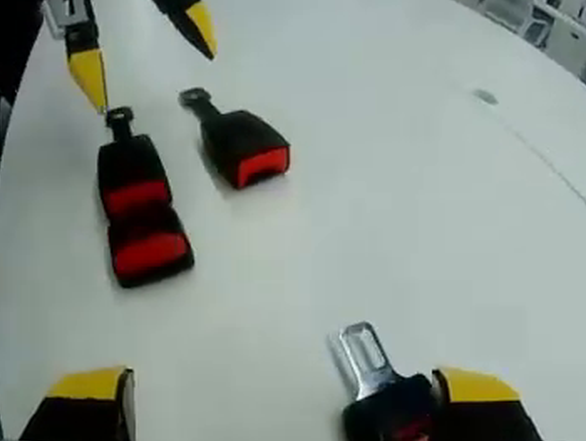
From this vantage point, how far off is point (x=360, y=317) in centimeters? 22.1 centimetres
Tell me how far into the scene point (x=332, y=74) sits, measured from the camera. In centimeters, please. 44.9 centimetres
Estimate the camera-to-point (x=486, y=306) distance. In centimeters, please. 23.8 centimetres
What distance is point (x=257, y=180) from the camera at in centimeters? 28.8 centimetres
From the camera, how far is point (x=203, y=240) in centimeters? 24.5 centimetres
